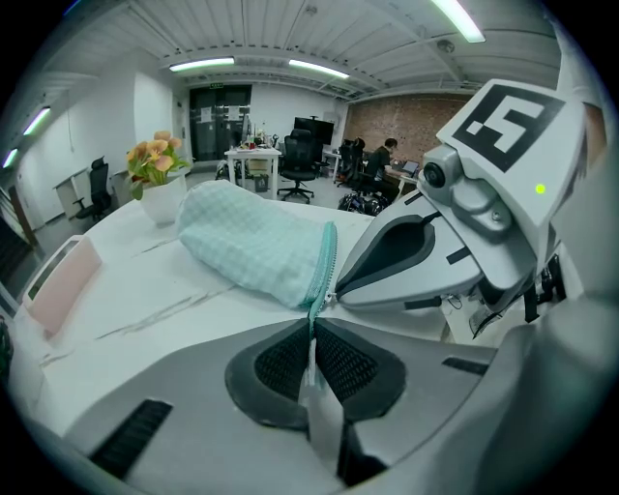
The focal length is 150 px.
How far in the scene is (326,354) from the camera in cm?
8.2

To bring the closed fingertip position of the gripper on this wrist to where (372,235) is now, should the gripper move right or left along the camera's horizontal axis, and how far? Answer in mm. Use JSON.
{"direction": "right", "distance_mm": 48}

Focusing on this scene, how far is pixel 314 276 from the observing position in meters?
0.128

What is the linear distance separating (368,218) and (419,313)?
20.9cm

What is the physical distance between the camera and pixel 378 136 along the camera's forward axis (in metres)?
2.946

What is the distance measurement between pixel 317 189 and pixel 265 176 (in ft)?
3.791

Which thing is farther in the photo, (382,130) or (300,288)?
(382,130)

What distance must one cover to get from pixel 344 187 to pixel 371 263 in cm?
378.9

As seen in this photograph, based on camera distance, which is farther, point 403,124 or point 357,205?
point 403,124

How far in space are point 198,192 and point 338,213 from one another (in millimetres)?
238

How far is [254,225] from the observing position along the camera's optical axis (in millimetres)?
164

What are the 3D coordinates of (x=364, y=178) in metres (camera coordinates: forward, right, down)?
(2.123, 0.861, -1.095)

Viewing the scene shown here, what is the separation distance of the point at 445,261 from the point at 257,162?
327.6cm

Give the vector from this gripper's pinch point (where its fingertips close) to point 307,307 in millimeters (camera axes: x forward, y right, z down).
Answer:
(8, -11, -1)

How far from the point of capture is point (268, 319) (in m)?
0.109

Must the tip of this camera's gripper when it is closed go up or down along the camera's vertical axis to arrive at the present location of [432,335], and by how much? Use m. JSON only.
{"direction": "down", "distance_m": 0.034}

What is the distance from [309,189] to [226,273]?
310.2 centimetres

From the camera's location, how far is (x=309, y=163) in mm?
2172

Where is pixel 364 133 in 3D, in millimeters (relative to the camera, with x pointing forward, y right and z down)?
(3291, 1487, -3122)

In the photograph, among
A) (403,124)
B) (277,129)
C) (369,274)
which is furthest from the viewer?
(277,129)

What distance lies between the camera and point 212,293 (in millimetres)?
118

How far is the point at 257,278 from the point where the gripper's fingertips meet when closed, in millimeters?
58

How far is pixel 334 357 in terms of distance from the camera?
7.4cm

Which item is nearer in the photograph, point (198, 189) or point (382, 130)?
point (198, 189)

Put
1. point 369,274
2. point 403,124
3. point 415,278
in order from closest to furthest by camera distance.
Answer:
1. point 415,278
2. point 369,274
3. point 403,124

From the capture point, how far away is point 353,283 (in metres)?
0.110

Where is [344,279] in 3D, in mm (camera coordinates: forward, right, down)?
(118, 29, 28)
